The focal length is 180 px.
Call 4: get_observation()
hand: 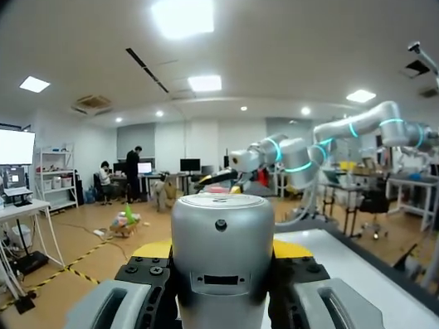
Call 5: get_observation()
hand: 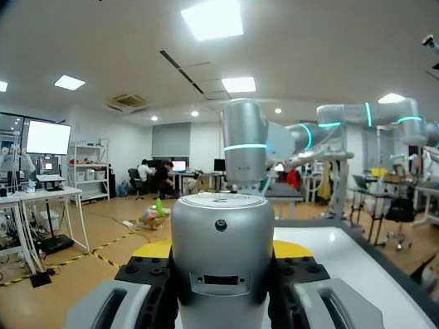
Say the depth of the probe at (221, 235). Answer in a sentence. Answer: I'd say 0.2 feet.
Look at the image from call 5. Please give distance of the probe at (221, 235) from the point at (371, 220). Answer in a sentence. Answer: The distance is about 12.0 feet.
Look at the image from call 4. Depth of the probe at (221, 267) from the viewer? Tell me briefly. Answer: Approximately 0.2 feet.
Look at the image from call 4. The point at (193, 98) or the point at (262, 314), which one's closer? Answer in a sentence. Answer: The point at (262, 314) is closest.
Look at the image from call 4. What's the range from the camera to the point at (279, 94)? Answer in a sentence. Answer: It's about 12.0 feet away.
